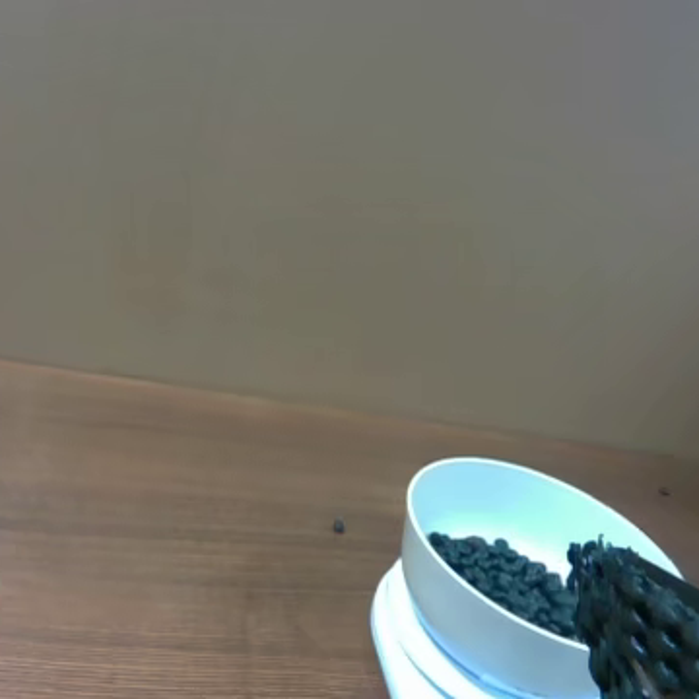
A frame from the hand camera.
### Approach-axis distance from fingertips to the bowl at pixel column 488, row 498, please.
28.2 cm

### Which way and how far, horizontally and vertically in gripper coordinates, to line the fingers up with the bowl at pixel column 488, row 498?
right: 13.3 cm, down: 21.6 cm

